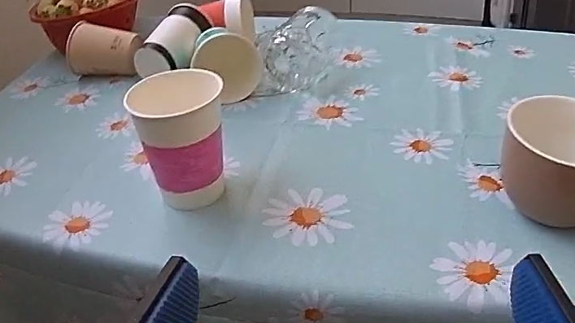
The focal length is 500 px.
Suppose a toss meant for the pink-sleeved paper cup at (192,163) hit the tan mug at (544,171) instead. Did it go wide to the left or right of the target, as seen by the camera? Right.
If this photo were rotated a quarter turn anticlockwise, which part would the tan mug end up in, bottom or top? Top.
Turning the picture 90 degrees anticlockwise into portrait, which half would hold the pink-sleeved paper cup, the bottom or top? Bottom.
